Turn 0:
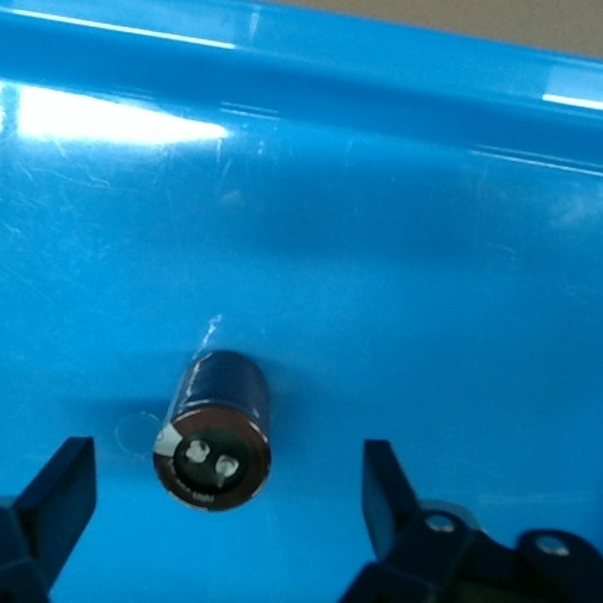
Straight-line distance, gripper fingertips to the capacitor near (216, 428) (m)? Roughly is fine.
~0.03 meters.
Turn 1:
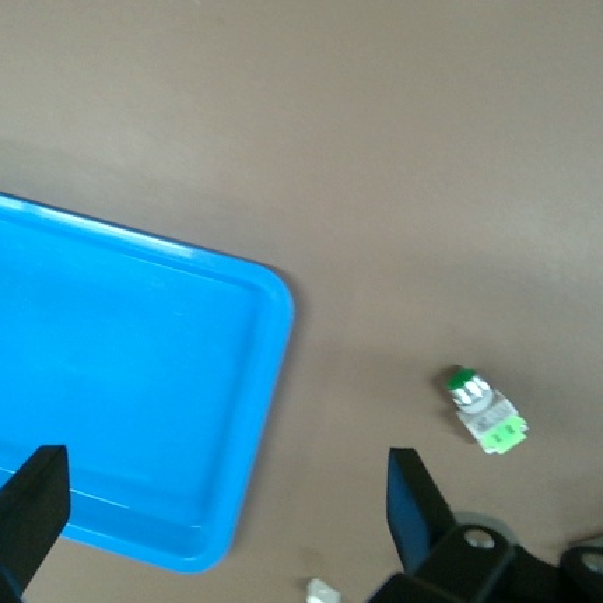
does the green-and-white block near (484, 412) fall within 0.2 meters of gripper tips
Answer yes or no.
No.
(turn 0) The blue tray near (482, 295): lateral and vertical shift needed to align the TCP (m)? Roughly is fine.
Right by 0.08 meters / up by 0.05 meters.
